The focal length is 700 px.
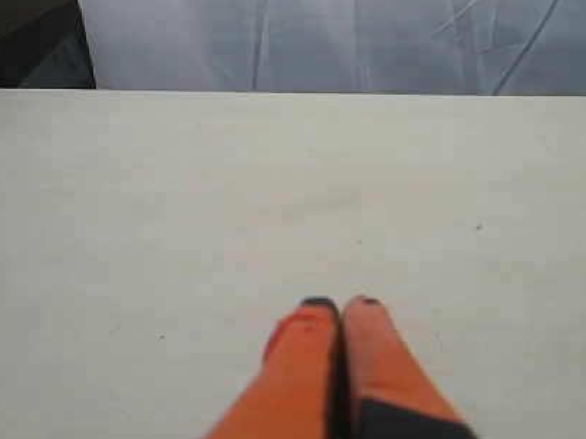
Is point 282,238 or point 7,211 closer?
point 282,238

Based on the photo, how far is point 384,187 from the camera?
53.3cm

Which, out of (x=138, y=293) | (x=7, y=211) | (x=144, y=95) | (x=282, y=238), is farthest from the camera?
(x=144, y=95)

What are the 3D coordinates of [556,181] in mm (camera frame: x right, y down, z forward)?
(202, -29, 533)

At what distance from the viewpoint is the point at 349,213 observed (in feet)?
1.655

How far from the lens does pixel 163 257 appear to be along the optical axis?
468mm

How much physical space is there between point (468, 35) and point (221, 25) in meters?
0.282

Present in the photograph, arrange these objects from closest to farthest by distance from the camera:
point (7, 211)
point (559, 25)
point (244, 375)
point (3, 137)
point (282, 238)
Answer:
1. point (244, 375)
2. point (282, 238)
3. point (7, 211)
4. point (3, 137)
5. point (559, 25)

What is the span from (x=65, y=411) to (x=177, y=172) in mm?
237

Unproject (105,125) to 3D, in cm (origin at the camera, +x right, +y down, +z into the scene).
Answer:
(-16.6, -8.4, 63.8)

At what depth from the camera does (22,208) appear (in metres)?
0.524

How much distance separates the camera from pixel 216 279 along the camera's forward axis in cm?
44.7

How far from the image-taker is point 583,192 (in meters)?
0.518

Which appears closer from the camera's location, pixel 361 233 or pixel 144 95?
pixel 361 233

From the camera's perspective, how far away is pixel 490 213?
50.0 centimetres

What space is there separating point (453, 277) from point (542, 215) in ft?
0.334

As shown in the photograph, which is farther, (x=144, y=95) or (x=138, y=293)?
(x=144, y=95)

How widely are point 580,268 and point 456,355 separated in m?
0.117

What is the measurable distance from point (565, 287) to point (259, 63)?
1.613ft

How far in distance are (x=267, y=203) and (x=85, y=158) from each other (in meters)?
0.168

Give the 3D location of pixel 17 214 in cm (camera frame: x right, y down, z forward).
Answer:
(-19.4, -0.5, 51.8)

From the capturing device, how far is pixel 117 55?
32.20 inches

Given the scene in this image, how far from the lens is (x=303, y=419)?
0.268 ft
